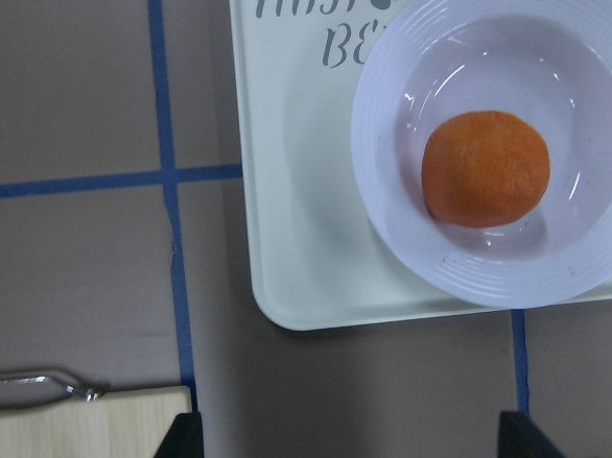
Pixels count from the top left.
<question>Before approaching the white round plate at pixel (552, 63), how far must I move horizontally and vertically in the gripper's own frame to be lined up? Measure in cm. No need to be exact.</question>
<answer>It's 15 cm right and 17 cm up.</answer>
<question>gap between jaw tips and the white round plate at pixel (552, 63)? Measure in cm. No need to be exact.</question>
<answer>approx 28 cm</answer>
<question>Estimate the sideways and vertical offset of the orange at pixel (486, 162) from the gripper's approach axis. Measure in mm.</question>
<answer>The gripper should go 83 mm right and 95 mm up.</answer>
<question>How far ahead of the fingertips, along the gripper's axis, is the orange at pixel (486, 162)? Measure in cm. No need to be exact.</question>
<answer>Approx. 11 cm.</answer>
